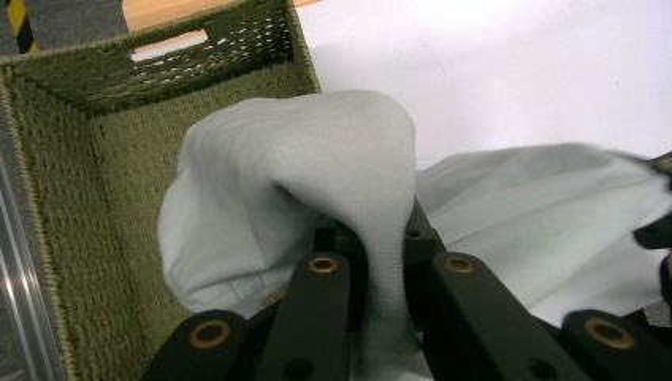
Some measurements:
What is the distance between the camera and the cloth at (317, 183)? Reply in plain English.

About 8.8 centimeters.

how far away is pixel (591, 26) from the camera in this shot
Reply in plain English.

Maybe 45.9 centimeters.

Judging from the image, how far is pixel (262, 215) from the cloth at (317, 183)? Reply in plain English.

About 3.0 centimeters, straight-line.

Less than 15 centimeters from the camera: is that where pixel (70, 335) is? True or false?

false

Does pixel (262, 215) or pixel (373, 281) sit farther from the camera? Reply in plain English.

The more distant is pixel (262, 215).

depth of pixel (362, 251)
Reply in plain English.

8.6 centimeters, roughly.

